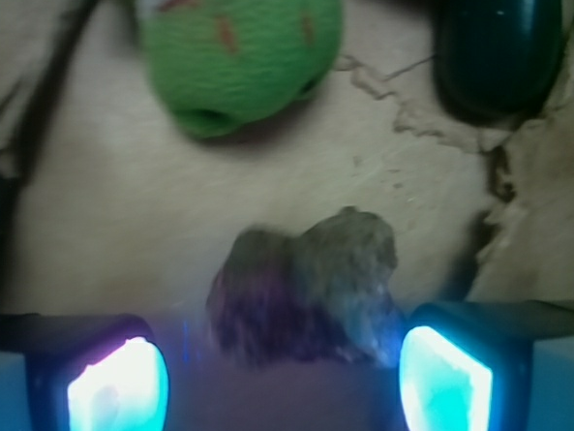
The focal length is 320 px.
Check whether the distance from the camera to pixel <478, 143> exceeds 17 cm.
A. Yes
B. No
B
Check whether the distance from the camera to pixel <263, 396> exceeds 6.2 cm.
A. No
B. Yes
B
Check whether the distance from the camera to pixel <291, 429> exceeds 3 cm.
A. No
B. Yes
B
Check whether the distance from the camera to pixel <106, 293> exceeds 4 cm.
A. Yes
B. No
A
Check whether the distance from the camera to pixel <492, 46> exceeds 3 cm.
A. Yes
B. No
A
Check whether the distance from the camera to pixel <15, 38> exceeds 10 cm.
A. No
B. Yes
A
